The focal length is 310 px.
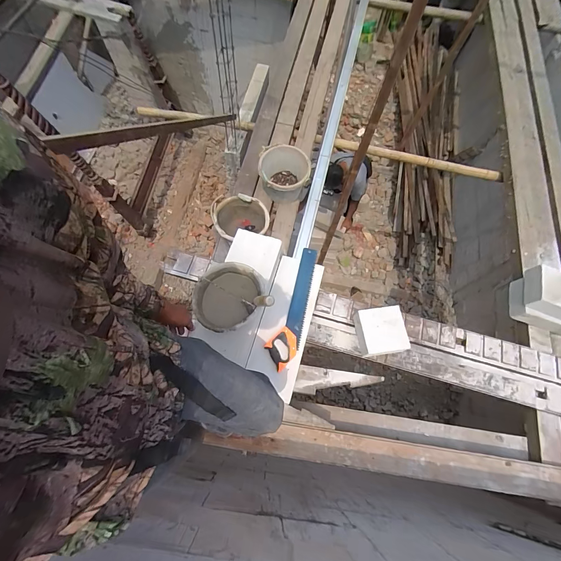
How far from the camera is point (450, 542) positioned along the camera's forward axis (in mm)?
1238

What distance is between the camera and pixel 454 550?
45.37 inches

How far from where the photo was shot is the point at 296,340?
1.249 meters

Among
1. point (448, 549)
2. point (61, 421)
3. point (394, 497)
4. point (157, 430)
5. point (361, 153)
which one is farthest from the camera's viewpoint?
point (361, 153)

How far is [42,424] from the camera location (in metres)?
0.227

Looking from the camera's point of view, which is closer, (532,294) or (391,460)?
(391,460)

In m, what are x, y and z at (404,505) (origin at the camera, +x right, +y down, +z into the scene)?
(0.693, 1.255, 1.715)

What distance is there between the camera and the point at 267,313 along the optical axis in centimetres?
130.8

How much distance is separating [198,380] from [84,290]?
1.273 ft

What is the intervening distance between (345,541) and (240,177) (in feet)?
6.304

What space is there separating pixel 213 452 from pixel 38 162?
7.478 ft

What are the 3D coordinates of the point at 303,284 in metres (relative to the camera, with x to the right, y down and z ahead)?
(0.101, 0.018, 1.371)

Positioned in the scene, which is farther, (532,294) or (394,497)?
(394,497)

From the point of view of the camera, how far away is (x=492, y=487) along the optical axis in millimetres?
1321

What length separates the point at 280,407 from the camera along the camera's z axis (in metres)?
0.775

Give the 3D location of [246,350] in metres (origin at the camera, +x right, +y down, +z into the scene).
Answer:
(-0.130, 0.267, 1.163)

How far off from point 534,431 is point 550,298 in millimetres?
665

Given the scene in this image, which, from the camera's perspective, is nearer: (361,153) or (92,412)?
(92,412)

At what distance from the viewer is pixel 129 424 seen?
0.369 m

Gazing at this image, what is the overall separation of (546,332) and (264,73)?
2593 millimetres

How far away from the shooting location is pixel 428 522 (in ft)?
4.766

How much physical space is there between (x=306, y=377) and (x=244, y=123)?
173.8 cm

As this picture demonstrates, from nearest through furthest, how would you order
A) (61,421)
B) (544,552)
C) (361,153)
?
(61,421) < (544,552) < (361,153)
